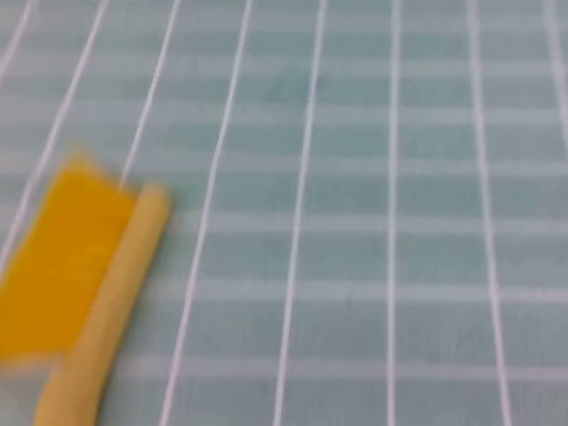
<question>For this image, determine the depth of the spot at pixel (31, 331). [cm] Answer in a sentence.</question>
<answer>The estimated depth of the spot at pixel (31, 331) from the camera is 37.8 centimeters.</answer>
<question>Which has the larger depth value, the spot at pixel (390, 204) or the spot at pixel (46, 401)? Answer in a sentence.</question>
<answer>In terms of distance to the camera, between the spot at pixel (390, 204) and the spot at pixel (46, 401) the larger belongs to the spot at pixel (390, 204).</answer>
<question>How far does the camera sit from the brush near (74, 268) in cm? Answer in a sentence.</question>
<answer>The camera is separated from the brush near (74, 268) by 39.3 centimeters.</answer>
